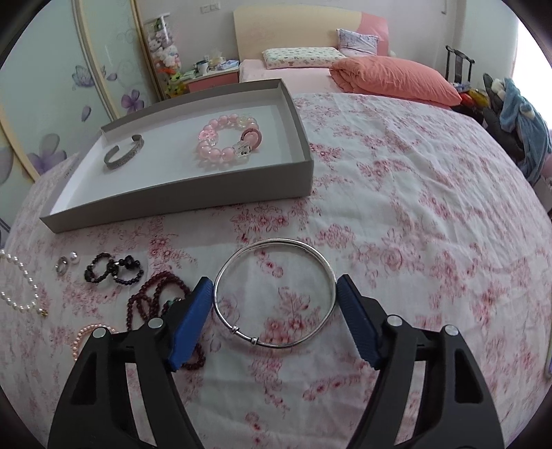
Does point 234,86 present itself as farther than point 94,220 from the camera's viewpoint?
Yes

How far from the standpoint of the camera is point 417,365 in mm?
85

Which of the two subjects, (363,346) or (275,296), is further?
(275,296)

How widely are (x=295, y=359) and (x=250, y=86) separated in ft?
1.04

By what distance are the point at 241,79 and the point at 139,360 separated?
165.5 cm

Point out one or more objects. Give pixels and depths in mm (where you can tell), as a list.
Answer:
- black bead bracelet (114,269)
- floral bedspread (414,207): 150 mm
- small ring (63,266)
- pink pearl strand (86,335)
- thin silver bangle (279,240)
- silver cuff (124,157): 217 mm

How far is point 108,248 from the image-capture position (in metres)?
0.15

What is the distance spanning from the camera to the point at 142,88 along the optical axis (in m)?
1.34

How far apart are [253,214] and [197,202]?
0.04 m

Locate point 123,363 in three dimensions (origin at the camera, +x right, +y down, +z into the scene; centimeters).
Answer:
(-6.1, 5.5, 5.5)

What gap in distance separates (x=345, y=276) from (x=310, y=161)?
0.07m

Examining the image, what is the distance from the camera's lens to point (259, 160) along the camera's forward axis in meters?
0.19

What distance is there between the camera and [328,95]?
286mm

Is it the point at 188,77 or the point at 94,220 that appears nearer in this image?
the point at 94,220

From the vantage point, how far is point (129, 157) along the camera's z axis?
22.2 centimetres

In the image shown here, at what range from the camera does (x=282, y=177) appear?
0.465 feet

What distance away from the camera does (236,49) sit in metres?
1.46

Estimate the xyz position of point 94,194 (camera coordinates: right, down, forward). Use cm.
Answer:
(-22.7, -3.7, 19.4)
